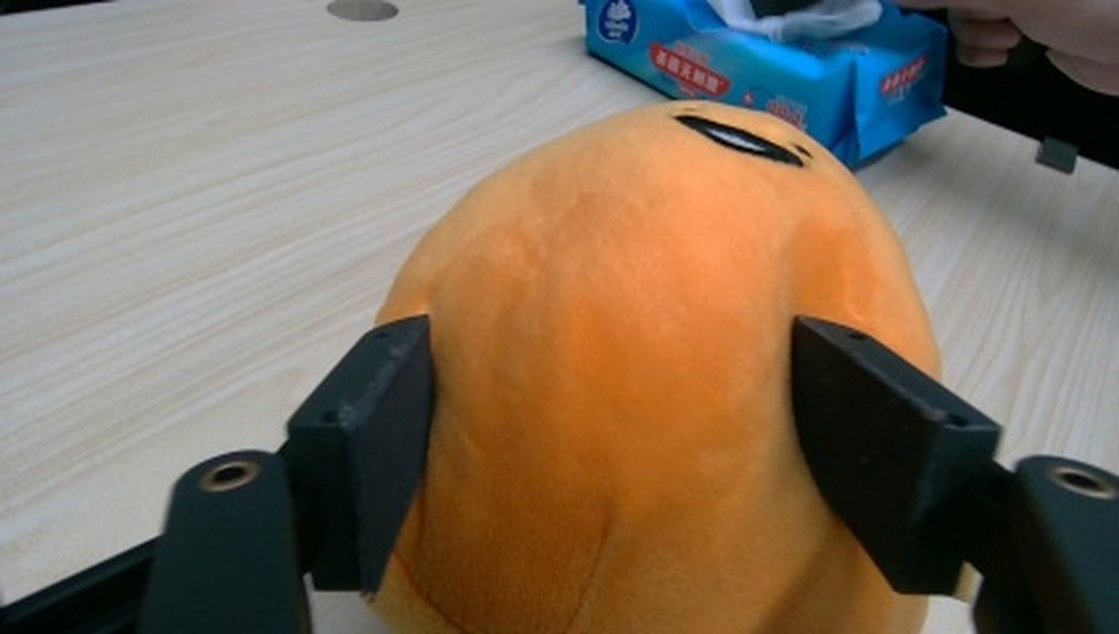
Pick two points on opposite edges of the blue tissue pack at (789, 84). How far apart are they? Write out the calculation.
Actual size ≈ 16.9 cm
Edges: (650, 84), (943, 84)
Size in the image = 943 - 650 = 293 px
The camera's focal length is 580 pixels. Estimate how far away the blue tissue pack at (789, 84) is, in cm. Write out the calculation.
Distance from the camera = focal length * actual size / size in the image = 580 * 16.9 / 293 = 33.5 cm
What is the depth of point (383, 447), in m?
0.070
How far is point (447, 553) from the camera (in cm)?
8.7
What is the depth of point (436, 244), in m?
0.102
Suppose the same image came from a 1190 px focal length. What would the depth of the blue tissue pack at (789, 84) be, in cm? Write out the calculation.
Distance from the camera = focal length * actual size / size in the image = 1190 * 16.9 / 293 = 68.6 cm
